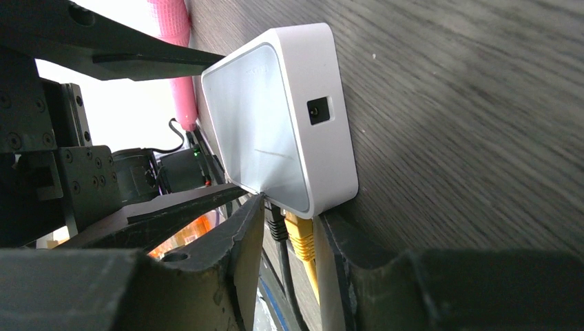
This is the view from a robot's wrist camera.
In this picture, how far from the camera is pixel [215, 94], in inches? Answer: Depth: 6.3 in.
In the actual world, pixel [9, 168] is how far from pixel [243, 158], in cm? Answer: I get 9.6 cm.
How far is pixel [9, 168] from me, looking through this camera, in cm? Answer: The depth is 12.0 cm.
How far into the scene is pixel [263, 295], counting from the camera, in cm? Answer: It's 39.9 cm away.
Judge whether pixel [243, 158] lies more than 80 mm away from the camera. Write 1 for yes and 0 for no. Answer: 1
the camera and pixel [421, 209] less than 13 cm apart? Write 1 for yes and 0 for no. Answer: 1
